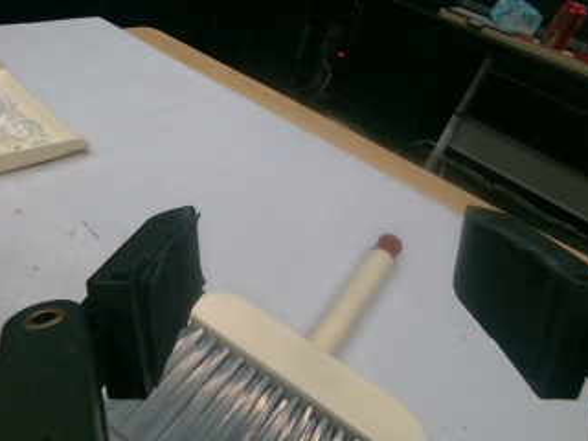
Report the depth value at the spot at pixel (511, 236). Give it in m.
I'd say 0.082m.
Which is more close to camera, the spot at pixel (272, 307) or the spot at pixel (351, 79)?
The spot at pixel (272, 307), by the look of it.
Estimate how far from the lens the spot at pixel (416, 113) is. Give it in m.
About 1.734m.
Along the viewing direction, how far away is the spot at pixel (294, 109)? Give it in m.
About 0.582m.
